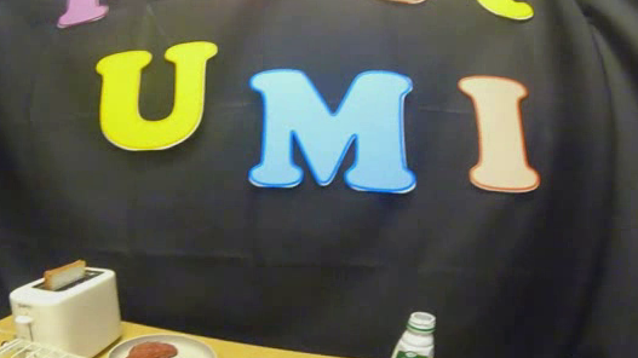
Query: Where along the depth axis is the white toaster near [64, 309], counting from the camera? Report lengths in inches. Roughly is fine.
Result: The white toaster near [64, 309] sits about 20 inches away.
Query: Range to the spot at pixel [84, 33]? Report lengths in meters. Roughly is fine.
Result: About 0.89 meters.
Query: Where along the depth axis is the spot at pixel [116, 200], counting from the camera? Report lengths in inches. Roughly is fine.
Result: Depth: 34 inches.
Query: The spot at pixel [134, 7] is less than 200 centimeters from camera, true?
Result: yes
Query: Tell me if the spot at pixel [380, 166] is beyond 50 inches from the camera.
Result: no
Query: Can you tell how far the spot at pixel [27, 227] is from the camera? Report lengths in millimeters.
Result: I'd estimate 855 millimeters.
